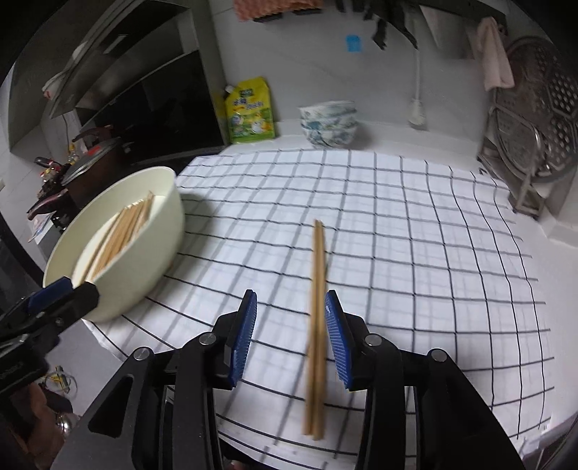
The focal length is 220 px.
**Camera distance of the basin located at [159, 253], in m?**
0.230

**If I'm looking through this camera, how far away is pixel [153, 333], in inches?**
7.7

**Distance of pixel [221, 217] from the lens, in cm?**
32.1

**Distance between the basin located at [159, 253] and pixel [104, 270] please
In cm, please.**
7.6

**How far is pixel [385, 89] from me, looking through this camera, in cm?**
37.2

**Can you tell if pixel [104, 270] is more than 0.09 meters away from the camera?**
Yes

